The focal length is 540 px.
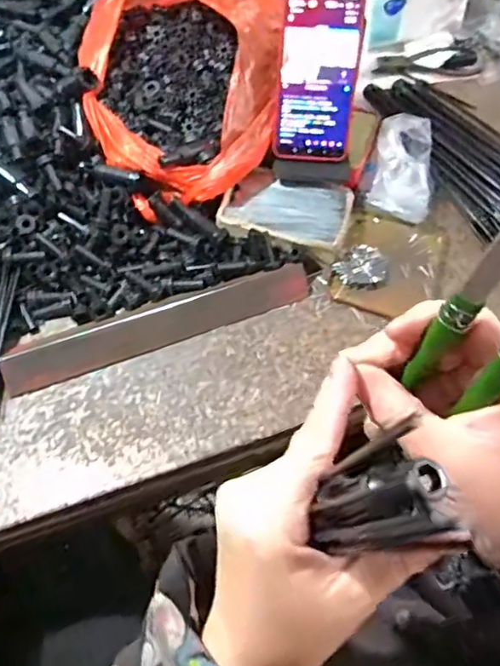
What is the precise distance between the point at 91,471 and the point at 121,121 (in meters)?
0.334

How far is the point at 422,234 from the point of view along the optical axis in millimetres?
579

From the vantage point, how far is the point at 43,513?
1.476 ft

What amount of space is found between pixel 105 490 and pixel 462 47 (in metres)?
0.729

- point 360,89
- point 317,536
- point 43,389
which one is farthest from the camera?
point 360,89

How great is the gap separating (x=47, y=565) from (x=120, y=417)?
226 mm

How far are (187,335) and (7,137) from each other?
27.4 cm

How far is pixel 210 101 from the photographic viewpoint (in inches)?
21.11

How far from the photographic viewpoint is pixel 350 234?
58.5cm

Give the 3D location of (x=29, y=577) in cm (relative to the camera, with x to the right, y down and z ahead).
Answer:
(-22.9, 24.3, 60.4)

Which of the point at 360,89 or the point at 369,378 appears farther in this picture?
the point at 360,89

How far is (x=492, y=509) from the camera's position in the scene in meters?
0.251

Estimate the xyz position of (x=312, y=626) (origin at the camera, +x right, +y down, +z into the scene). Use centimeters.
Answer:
(2.4, 11.2, 24.1)

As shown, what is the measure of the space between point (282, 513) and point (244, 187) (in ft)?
1.330

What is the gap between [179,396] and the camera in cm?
49.3

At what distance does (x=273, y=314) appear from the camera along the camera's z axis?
1.735ft

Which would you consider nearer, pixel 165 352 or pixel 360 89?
pixel 165 352

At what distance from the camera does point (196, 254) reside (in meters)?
0.534

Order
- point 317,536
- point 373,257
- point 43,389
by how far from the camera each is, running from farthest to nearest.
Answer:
point 373,257, point 43,389, point 317,536

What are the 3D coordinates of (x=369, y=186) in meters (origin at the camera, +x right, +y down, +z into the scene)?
(0.129, -0.163, 0.576)

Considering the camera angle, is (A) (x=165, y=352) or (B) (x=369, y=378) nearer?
(B) (x=369, y=378)

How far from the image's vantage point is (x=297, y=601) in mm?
237

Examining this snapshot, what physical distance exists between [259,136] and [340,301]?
0.184 metres
